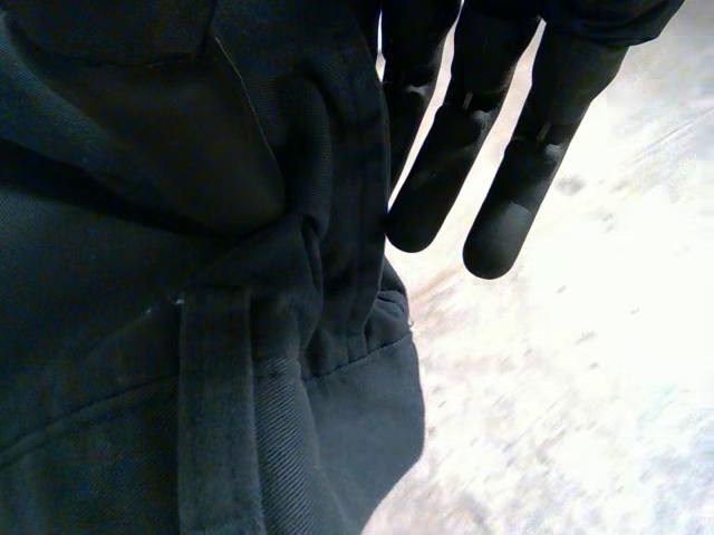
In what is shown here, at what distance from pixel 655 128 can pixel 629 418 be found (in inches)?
24.58

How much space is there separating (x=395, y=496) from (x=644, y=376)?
0.428 metres

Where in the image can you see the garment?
(169,280)

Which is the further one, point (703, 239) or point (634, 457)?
point (703, 239)

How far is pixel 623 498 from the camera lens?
1.986 feet

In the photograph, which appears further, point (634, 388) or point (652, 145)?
point (652, 145)

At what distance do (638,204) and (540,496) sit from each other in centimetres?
56.9

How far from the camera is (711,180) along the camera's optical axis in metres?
0.844

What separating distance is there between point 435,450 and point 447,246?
36.6 centimetres

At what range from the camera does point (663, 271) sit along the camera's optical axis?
76.4cm

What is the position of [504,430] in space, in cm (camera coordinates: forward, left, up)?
(66.2, -23.0, -25.3)

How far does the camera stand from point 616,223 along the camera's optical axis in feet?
2.690

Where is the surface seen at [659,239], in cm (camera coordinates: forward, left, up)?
(79.5, -56.0, 4.5)

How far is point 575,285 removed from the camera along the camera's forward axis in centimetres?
76.7

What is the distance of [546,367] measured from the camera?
2.305ft

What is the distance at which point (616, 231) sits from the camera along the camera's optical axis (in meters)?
0.812

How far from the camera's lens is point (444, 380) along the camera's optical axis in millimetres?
699
